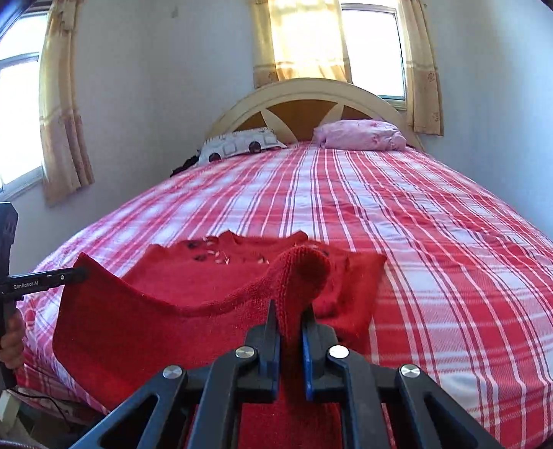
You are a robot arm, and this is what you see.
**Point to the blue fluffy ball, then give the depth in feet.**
not found

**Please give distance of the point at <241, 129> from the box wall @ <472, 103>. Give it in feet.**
not in frame

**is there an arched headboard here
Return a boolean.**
true

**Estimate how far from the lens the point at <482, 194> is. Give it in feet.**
1.8

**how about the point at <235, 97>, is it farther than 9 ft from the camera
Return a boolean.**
false

